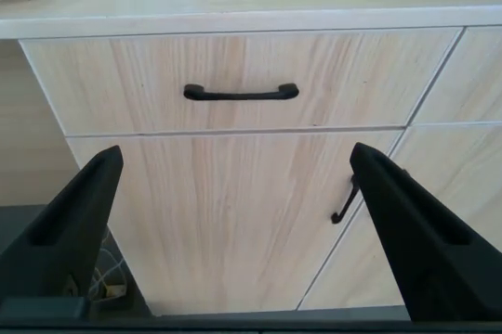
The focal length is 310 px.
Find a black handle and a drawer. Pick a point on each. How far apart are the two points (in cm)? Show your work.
Black handle: pixel (195, 93), depth ≈ 33.4 cm
Drawer: pixel (115, 80), depth ≈ 32.2 cm
Offset in the image plane ≈ 8.4 cm
Depth offset = 33.4 − 32.2 = 1.2 cm
Distance = √(offset in the image plane² + depth offset²) = √(8.4² + 1.2²) = 8.5 cm
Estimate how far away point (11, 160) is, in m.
1.058
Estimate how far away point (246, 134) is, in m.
0.401
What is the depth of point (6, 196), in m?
1.213
